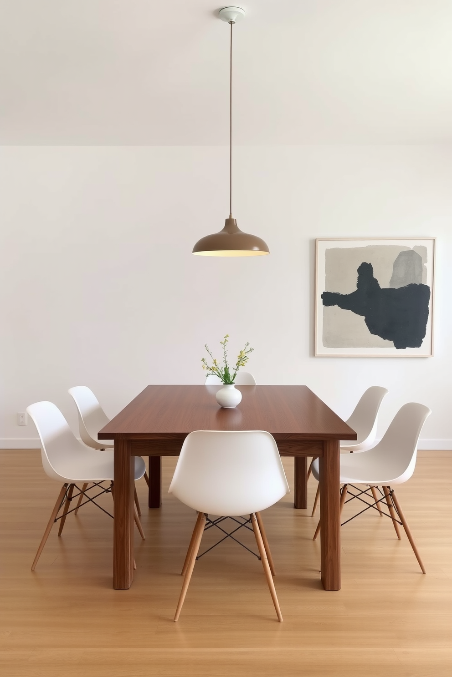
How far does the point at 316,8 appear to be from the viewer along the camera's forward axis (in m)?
2.88

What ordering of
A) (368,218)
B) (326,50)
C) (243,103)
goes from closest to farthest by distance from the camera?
(326,50)
(243,103)
(368,218)

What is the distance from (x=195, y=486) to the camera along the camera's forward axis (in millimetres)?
2389

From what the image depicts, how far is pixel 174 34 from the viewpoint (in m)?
3.16

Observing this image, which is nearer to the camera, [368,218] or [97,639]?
[97,639]

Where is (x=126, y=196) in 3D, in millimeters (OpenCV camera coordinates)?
(-953, -1362, 5352)

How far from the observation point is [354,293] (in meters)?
5.34

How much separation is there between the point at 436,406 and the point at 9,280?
4.30 m

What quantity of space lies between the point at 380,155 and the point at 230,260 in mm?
1734

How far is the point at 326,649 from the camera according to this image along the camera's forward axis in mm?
2203

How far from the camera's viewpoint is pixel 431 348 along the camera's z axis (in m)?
5.36

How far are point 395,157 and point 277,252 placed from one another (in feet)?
4.68

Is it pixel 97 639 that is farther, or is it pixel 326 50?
pixel 326 50

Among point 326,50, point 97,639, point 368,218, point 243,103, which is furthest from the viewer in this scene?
point 368,218

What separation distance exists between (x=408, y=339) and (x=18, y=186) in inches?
157

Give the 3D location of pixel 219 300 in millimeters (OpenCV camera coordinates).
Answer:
(-59, -367, 5391)

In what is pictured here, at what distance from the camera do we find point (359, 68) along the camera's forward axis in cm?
360

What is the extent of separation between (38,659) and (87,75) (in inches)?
132

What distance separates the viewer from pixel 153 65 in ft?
11.7

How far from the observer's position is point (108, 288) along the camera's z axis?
5.38 m

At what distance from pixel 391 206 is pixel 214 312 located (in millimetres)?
1969

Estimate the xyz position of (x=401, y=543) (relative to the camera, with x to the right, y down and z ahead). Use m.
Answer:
(1.01, 1.19, 3.22)

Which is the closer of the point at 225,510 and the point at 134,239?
the point at 225,510
